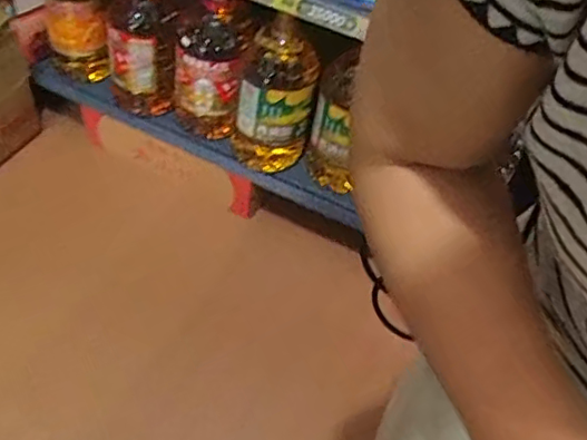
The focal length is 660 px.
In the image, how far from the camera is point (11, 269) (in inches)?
57.42

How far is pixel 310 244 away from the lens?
1445mm

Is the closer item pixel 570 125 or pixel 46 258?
pixel 570 125

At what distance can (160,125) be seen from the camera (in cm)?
144.4

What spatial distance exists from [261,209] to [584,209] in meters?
1.225

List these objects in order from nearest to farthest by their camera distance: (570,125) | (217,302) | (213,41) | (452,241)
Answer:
1. (570,125)
2. (452,241)
3. (213,41)
4. (217,302)

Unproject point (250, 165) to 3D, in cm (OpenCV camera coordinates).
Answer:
(-9.2, -11.4, 136.4)

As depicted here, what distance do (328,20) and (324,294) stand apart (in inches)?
22.69

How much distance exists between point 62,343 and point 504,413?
4.158ft

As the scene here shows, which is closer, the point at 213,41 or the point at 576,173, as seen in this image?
the point at 576,173

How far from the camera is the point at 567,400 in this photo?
12.58 inches

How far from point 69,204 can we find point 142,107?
309mm

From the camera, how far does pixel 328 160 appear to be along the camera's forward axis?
1.317m

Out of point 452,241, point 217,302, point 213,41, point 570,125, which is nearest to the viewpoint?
point 570,125

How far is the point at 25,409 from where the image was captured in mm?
1328

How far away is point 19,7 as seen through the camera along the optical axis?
59.77 inches

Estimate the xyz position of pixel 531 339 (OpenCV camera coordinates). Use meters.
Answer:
(0.116, 0.058, 0.334)

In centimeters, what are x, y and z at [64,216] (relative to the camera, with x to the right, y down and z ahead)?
(-54.7, -0.8, 152.2)

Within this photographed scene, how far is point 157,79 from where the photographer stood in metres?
1.415

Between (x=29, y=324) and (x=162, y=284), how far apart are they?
1.020ft

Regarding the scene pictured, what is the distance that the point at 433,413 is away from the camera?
2.060 feet

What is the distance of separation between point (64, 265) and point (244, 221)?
43.3 centimetres

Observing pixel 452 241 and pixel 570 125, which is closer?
pixel 570 125
